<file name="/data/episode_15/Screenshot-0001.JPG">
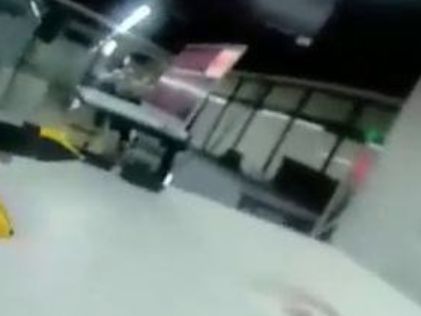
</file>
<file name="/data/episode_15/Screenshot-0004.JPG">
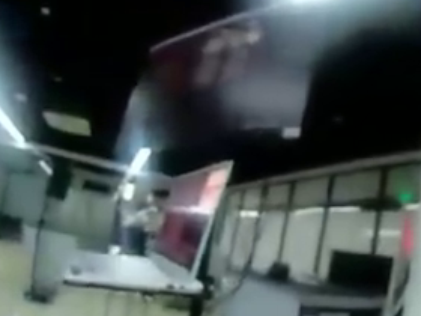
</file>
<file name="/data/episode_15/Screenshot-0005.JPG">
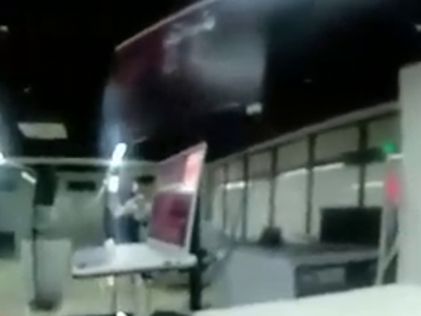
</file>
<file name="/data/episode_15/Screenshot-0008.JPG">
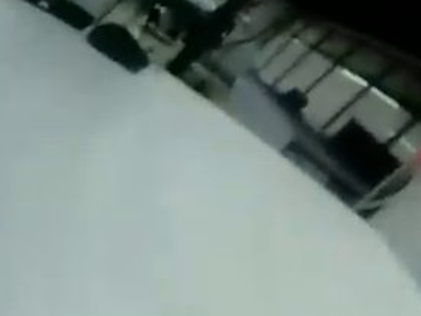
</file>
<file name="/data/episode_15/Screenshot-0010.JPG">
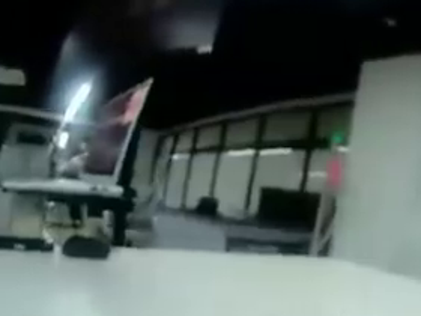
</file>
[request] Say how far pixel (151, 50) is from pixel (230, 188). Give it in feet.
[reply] about 14 feet
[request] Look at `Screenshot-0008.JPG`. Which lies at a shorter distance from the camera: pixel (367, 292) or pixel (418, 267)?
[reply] pixel (367, 292)
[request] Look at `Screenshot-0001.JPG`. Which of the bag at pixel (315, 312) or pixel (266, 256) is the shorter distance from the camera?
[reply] the bag at pixel (315, 312)
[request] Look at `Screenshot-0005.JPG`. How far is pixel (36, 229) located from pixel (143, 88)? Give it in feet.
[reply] about 11 feet
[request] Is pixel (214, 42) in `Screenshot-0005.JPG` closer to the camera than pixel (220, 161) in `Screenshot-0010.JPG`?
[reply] yes
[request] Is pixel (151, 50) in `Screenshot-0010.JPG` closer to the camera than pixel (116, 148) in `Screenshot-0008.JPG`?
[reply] no
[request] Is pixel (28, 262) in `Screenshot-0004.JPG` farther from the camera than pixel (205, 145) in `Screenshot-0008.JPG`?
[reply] yes
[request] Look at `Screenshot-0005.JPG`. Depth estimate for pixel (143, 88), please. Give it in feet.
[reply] about 3 feet
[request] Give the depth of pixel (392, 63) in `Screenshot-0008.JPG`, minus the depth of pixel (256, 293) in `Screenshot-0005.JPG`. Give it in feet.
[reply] 4 feet
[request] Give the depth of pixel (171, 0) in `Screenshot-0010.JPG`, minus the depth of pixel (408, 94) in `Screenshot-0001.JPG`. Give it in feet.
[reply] -8 feet
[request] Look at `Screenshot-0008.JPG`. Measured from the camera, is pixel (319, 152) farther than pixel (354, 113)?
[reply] no
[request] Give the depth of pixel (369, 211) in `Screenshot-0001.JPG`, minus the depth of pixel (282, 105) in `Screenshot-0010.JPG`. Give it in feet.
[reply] -6 feet
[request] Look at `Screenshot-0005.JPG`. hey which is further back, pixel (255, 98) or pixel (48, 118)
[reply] pixel (48, 118)
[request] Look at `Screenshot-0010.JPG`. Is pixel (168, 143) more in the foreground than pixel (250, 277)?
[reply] no
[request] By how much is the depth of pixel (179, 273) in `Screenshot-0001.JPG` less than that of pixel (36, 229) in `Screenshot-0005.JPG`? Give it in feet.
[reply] 10 feet
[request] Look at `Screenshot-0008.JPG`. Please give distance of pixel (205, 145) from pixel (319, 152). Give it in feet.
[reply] about 6 feet
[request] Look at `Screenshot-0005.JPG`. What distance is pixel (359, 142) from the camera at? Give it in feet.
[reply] about 12 feet
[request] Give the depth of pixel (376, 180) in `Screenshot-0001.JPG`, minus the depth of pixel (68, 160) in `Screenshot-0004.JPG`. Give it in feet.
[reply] -7 feet
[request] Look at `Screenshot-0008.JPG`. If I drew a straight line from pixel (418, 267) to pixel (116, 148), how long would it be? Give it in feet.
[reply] about 8 feet
